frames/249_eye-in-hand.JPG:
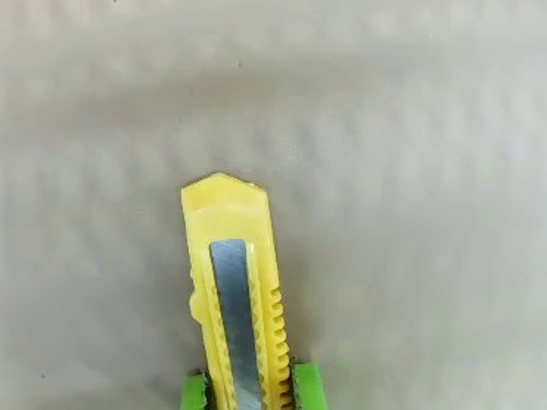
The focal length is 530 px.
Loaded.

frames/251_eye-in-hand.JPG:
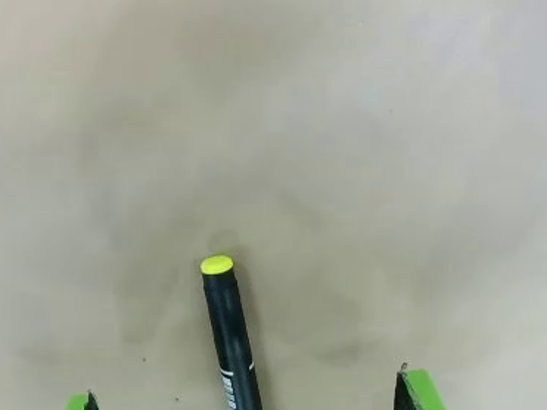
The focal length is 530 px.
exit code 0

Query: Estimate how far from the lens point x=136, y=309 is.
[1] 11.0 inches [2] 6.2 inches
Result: 2
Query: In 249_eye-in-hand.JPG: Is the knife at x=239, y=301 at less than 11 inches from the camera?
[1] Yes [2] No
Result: 1
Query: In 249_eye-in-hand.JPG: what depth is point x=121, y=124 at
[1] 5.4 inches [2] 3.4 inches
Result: 1
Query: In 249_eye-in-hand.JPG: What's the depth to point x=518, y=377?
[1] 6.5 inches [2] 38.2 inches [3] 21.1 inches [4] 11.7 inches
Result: 1
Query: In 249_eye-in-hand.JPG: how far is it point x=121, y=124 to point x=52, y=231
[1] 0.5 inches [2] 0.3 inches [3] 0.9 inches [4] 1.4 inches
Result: 4
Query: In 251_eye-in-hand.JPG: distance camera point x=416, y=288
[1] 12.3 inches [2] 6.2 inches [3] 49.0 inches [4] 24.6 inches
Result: 2
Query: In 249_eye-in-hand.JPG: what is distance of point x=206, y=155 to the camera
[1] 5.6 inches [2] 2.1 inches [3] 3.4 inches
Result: 1
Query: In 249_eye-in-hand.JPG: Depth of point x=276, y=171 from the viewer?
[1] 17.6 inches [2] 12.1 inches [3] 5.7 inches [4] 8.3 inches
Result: 3
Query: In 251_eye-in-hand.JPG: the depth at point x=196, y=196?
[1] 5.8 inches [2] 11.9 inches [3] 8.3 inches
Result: 1
